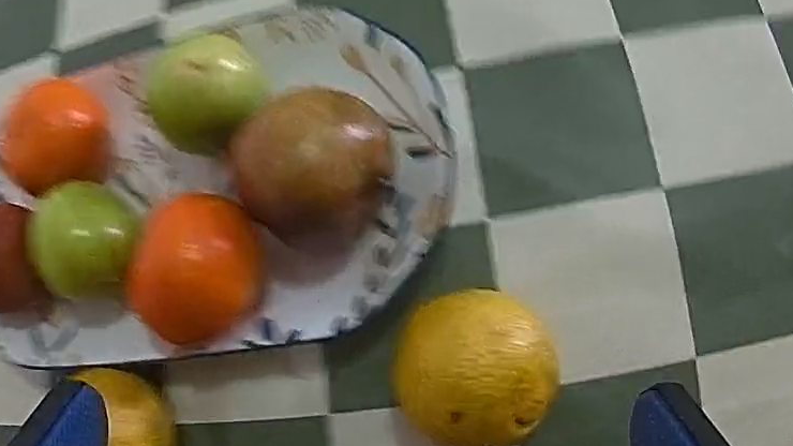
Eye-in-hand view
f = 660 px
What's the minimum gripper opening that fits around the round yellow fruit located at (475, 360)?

5.8 centimeters

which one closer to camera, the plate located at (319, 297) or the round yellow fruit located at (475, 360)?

The round yellow fruit

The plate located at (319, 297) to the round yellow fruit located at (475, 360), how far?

8.6 centimeters

